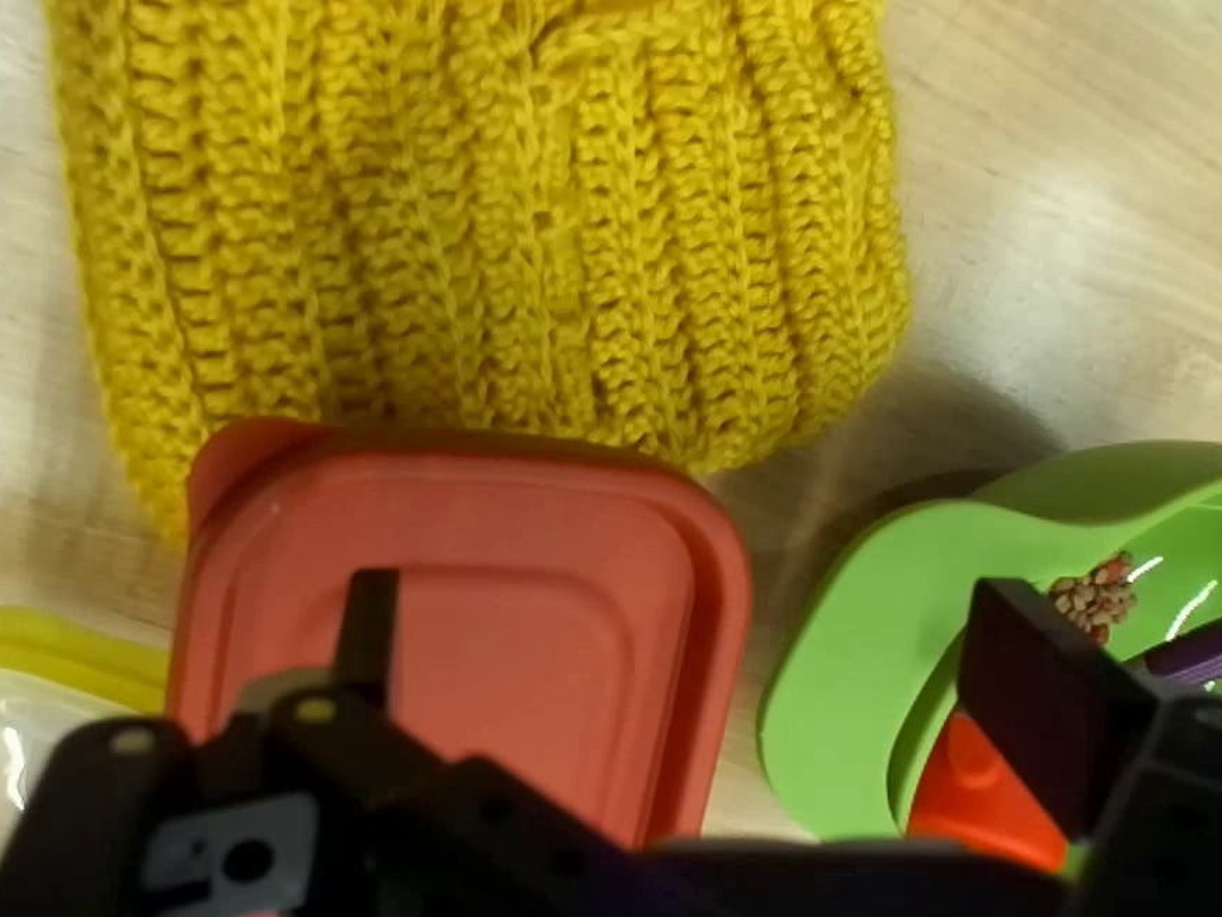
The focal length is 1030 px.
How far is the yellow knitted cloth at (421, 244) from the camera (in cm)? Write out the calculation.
Real size: about 19.8 cm
Edge pixels: (78, 277), (896, 199)
Apparent size = sqrt((896 - 78)^2 + (277 - 199)^2) = 822 px
Distance = focal length * real size / apparent size = 1030 * 19.8 / 822 = 24.8 cm
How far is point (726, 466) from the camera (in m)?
0.285
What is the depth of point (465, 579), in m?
0.203
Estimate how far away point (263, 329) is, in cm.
21.3
